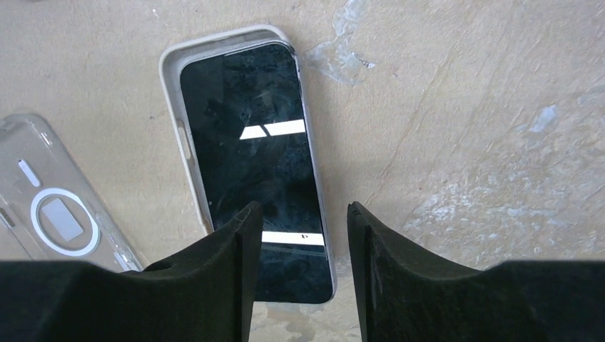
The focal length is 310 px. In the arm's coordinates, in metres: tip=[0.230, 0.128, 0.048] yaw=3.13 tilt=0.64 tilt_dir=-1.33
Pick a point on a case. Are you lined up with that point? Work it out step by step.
Case: at (57, 224)
Spot straight below the gripper: (311, 194)
Error right in the image ≈ -0.194 m
Error up in the image ≈ -0.041 m
Image right, in the arm's axes = (cos(yaw), sin(yaw)) = (cos(3.13), sin(3.13)) = (-1.000, 0.012)
Image up, in the arm's axes = (-sin(yaw), cos(yaw)) = (-0.012, -1.000)
Move = error right × image right + error up × image up = -0.194 × (-1.000, 0.012) + (-0.041) × (-0.012, -1.000) = (0.194, 0.039) m
Goal = tip + move = (0.230, 0.128) + (0.194, 0.039) = (0.424, 0.167) m
Distance to move = √(0.194² + 0.039²) = 0.198 m
Lined up (within 0.02 m)? 0.198 ≥ 0.02, so no
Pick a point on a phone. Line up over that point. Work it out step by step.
Phone: at (230, 71)
Spot straight below the gripper: (311, 194)
Error right in the image ≈ -0.043 m
Error up in the image ≈ 0.064 m
Image right, in the arm's axes = (cos(yaw), sin(yaw)) = (cos(3.13), sin(3.13)) = (-1.000, 0.012)
Image up, in the arm's axes = (-sin(yaw), cos(yaw)) = (-0.012, -1.000)
Move = error right × image right + error up × image up = -0.043 × (-1.000, 0.012) + 0.064 × (-0.012, -1.000) = (0.042, -0.065) m
Goal = tip + move = (0.230, 0.128) + (0.042, -0.065) = (0.272, 0.063) m
Distance to move = √(0.042² + (-0.065)²) = 0.077 m
Lined up to begin with (within 0.02 m)? 0.077 ≥ 0.02, so no
